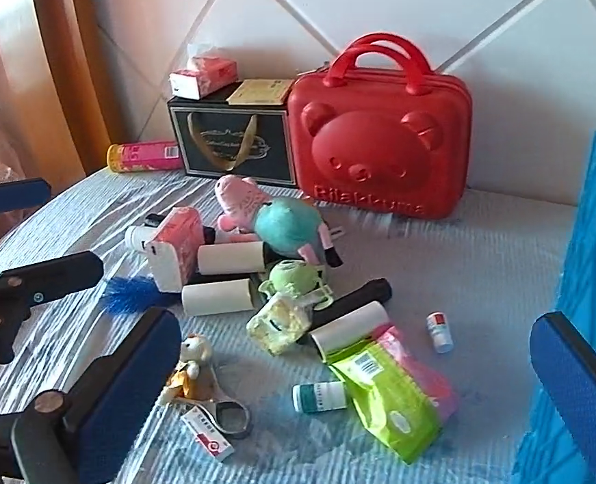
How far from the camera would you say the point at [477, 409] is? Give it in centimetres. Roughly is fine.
The point at [477, 409] sits about 45 centimetres away.

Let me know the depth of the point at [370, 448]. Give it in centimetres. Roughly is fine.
I'd estimate 44 centimetres.

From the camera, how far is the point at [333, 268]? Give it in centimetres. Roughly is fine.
Its depth is about 67 centimetres.

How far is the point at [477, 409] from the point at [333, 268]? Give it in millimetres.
Around 315 millimetres.

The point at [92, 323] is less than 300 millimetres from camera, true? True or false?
false

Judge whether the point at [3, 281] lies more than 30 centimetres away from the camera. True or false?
false

